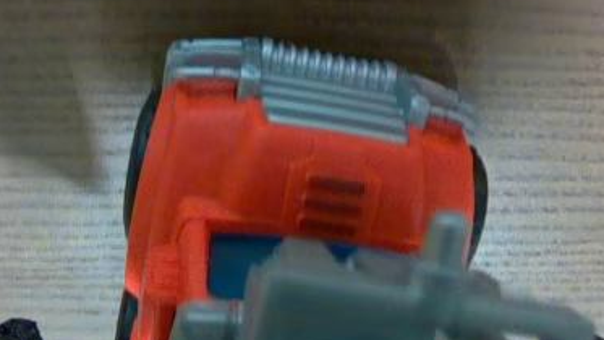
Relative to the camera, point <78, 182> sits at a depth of 12.2 cm.
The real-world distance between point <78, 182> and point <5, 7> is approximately 4.1 cm.
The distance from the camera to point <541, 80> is 11.8 cm.
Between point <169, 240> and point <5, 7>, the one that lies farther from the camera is point <5, 7>.
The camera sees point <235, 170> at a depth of 7.6 cm.
